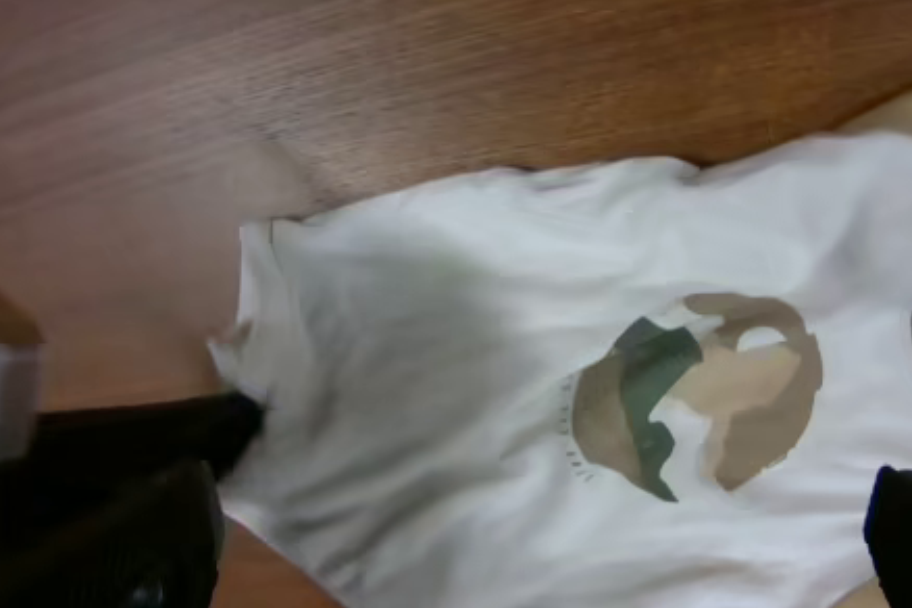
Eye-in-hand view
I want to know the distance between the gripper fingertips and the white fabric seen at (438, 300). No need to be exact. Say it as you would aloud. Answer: Eighteen centimetres
